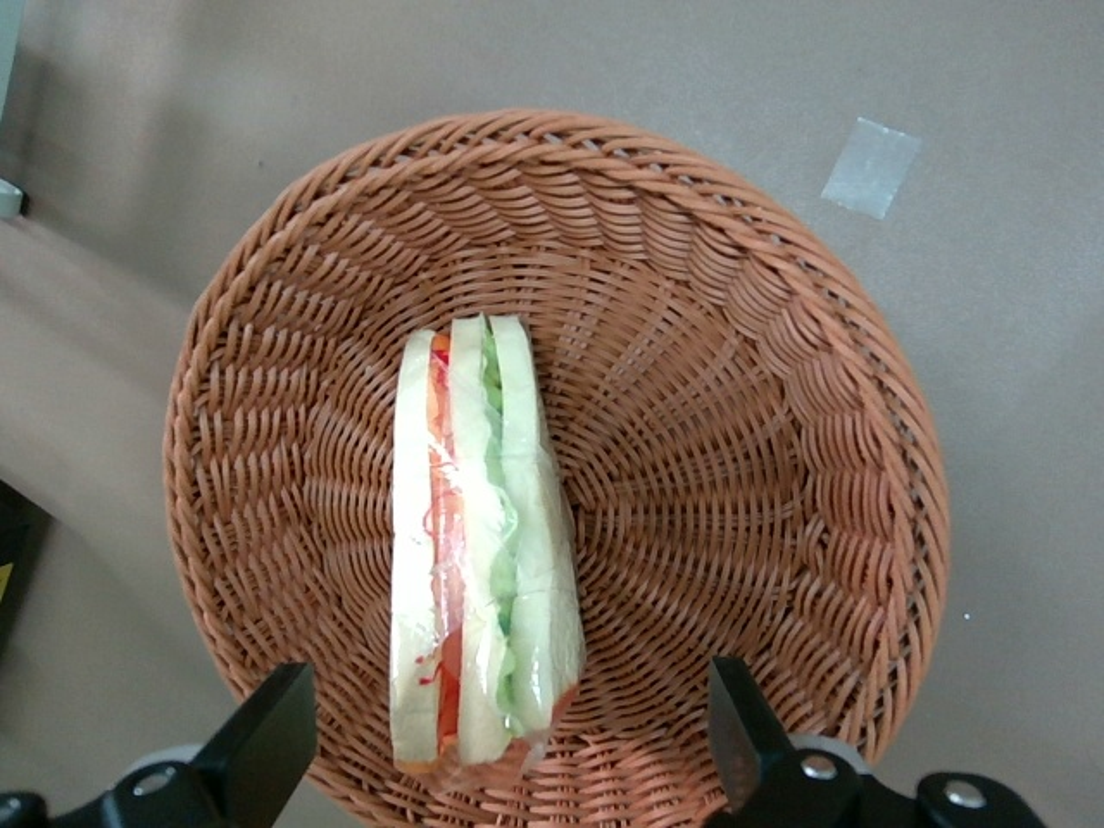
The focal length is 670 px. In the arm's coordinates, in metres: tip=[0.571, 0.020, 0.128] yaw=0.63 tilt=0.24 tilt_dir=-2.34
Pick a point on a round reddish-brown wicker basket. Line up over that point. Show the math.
Round reddish-brown wicker basket: at (742, 421)
Spot straight below the gripper: (543, 577)
Error right in the picture ≈ 0.059 m
Error up in the picture ≈ 0.031 m
Picture right, in the arm's axes = (cos(yaw), sin(yaw)) = (cos(0.63), sin(0.63)) = (0.808, 0.589)
Picture up, in the arm's axes = (-sin(yaw), cos(yaw)) = (-0.589, 0.808)
Move = error right × picture right + error up × picture up = 0.059 × (0.808, 0.589) + 0.031 × (-0.589, 0.808) = (0.029, 0.060) m
New position = tip + move = (0.571, 0.020) + (0.029, 0.060) = (0.600, 0.080) m
Distance to move = √(0.029² + 0.060²) = 0.067 m
Lined up to begin with (within 0.02 m)? 0.067 ≥ 0.02, so no
